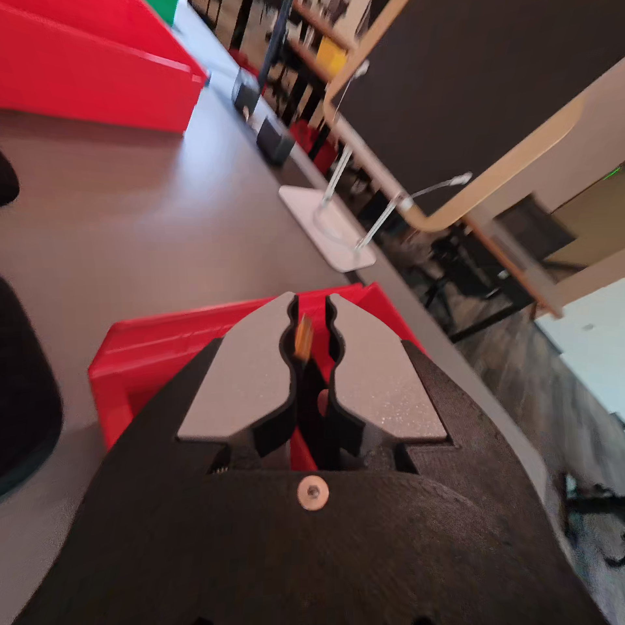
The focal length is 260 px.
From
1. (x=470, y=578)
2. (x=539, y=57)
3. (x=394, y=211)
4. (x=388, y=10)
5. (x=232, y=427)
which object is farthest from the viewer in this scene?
(x=394, y=211)

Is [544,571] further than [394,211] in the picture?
No

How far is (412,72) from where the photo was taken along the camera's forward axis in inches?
15.76

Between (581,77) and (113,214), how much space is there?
57.5 centimetres

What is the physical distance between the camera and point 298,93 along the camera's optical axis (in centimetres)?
224.7

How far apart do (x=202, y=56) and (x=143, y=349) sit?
0.901 metres

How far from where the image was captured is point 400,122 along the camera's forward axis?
41.3 cm

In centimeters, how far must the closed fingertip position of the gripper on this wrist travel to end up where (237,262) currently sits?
25.7

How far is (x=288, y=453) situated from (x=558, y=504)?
8.090 feet

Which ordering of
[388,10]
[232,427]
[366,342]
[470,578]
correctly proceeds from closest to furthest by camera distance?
1. [470,578]
2. [232,427]
3. [366,342]
4. [388,10]

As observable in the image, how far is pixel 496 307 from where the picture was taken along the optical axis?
3.334 metres

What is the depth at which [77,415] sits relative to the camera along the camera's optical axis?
197 mm

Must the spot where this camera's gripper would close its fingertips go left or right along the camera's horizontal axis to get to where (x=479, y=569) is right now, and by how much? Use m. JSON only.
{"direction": "right", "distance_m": 0.027}

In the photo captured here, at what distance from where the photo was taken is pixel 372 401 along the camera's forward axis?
0.072 meters

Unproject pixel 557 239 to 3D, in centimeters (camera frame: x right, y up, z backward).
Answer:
(167.6, 49.9, -179.1)

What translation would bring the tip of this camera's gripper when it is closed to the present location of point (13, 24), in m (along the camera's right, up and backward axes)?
(-0.286, 0.268, -0.107)

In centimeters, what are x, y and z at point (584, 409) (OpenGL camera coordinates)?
(309.8, -110.5, -298.3)

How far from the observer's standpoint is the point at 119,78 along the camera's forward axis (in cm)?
34.0

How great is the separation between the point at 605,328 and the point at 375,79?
4668mm

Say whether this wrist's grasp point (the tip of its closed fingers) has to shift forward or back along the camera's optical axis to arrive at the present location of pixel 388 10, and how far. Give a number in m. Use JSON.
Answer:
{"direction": "forward", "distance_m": 0.271}

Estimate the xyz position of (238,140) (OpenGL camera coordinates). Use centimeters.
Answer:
(-15.9, 36.8, -56.2)

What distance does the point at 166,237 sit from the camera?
12.85 inches

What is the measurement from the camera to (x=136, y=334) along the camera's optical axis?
6.46 inches

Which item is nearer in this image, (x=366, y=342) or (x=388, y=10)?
(x=366, y=342)

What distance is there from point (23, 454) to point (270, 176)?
1.816ft

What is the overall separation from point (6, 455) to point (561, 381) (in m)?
4.360

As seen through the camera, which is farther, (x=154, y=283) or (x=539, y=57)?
(x=539, y=57)
